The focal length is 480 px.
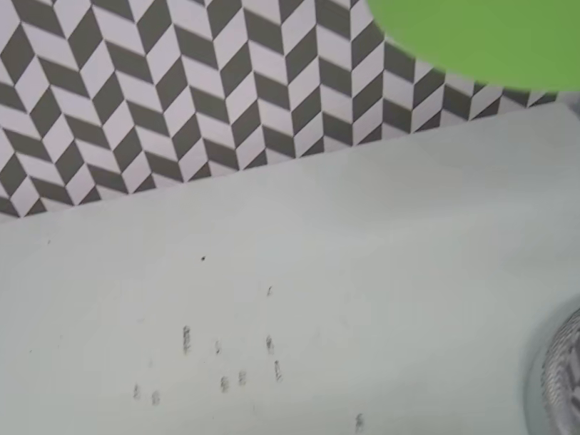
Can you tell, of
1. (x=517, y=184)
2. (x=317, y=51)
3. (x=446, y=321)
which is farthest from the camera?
(x=317, y=51)

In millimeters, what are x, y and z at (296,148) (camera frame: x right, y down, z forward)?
(4, -52, 441)

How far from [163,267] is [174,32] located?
0.543 ft

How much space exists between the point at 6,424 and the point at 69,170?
0.224m

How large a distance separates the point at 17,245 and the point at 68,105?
11.4cm

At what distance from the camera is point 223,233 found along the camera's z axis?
36.2 cm

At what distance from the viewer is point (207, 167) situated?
1.423 feet

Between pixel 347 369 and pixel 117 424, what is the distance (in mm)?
133

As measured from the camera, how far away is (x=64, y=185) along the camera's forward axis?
0.418 metres

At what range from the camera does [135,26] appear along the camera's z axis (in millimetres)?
374

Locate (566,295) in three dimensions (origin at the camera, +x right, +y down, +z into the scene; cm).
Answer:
(15.9, 4.5, 29.2)

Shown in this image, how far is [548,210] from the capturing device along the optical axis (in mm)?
349

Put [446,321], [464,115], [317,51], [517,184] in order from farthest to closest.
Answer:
[464,115], [317,51], [517,184], [446,321]

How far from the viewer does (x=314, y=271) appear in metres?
0.323

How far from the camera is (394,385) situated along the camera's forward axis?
0.836 ft

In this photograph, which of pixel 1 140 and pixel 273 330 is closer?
pixel 273 330

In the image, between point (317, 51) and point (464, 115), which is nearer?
point (317, 51)

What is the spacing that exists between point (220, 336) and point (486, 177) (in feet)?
0.749

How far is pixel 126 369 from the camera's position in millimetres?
273

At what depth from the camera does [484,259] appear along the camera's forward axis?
0.319 meters

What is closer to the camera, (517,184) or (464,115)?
(517,184)

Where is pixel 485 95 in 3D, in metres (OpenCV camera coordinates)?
(0.160, -0.089, 0.443)

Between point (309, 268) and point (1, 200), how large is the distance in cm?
28.9
